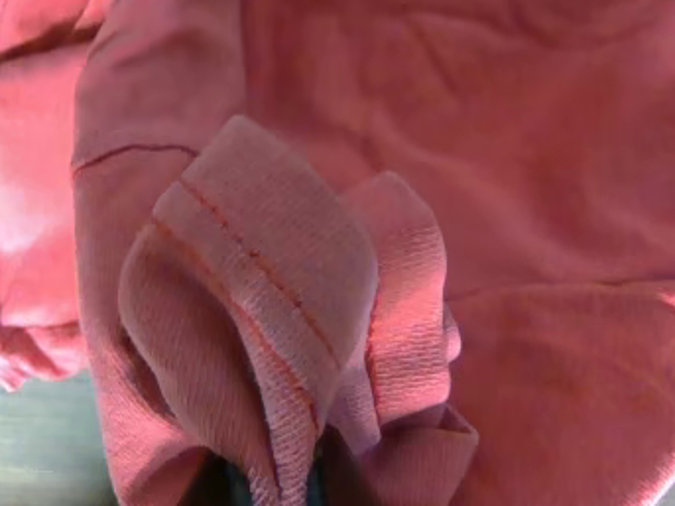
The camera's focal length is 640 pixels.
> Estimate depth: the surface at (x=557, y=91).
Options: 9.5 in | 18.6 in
9.5 in
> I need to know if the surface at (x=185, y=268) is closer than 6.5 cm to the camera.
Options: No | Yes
No
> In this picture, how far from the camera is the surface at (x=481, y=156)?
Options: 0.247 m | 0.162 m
0.247 m
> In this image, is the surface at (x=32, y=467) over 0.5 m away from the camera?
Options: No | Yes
No
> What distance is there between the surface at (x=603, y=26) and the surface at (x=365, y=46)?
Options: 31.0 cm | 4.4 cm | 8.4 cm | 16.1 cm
8.4 cm
